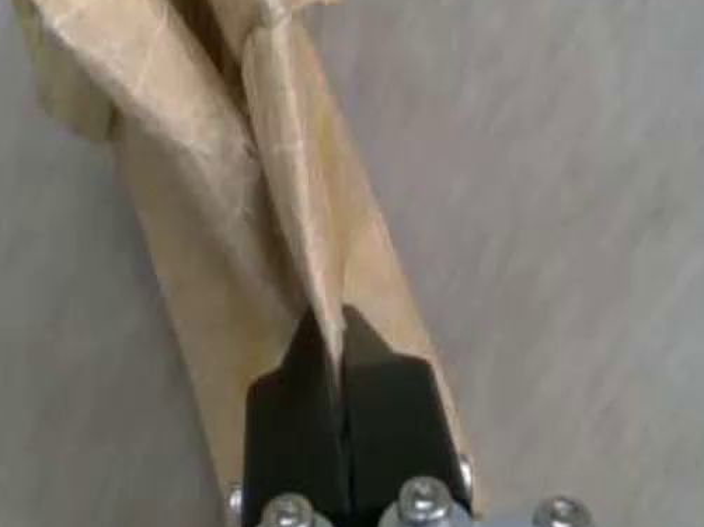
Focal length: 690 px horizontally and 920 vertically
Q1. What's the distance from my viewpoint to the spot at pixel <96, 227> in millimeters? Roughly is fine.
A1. 163 millimetres

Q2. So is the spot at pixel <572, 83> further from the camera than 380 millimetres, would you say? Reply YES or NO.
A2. NO

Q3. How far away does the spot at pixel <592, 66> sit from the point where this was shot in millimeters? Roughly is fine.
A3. 218 millimetres

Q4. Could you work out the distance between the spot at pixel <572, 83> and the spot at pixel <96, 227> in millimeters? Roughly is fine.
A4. 143 millimetres

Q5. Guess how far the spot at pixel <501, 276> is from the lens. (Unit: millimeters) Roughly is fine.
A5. 193 millimetres

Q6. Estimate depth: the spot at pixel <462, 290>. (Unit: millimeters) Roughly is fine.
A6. 188 millimetres

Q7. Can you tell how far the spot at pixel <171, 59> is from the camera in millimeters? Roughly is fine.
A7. 117 millimetres

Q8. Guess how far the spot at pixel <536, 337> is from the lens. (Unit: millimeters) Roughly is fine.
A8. 192 millimetres

